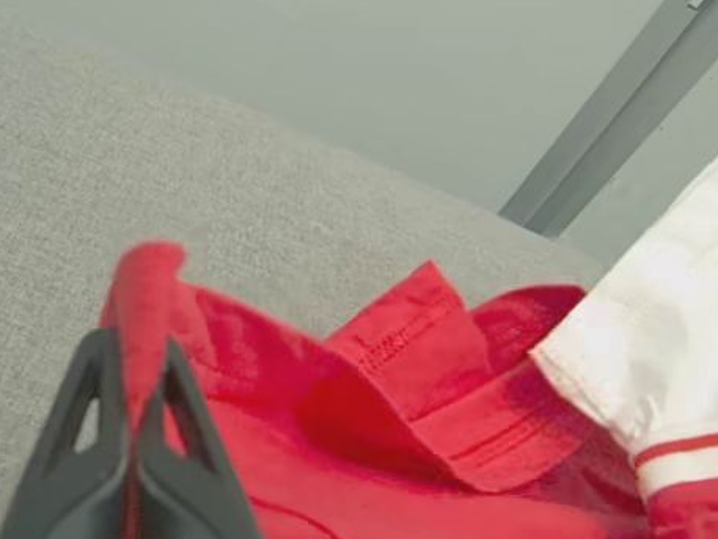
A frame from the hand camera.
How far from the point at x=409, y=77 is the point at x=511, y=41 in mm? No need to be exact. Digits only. 82
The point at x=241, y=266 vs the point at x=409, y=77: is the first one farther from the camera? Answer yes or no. no
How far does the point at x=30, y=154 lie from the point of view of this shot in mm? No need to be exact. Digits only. 268
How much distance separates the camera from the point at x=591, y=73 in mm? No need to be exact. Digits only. 734
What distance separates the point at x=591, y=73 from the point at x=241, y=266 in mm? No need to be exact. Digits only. 534
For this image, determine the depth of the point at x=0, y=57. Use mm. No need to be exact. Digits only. 312
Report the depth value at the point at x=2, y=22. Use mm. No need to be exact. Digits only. 336
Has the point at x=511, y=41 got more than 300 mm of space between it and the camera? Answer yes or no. yes
